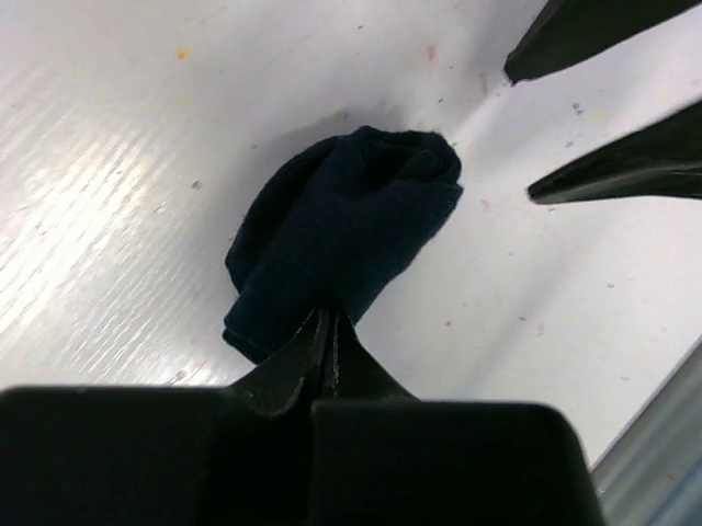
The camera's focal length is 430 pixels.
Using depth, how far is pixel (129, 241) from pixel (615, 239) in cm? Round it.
roughly 23 centimetres
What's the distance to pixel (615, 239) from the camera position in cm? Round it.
22 centimetres from the camera.
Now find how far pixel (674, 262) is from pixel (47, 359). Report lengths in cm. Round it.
I'd say 31 centimetres.
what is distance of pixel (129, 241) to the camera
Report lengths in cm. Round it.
It's 15 centimetres away.
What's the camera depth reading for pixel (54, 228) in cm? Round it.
Depth: 14 centimetres.
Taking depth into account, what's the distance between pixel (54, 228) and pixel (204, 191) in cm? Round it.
Straight line: 5 centimetres.
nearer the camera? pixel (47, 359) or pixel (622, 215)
That would be pixel (47, 359).
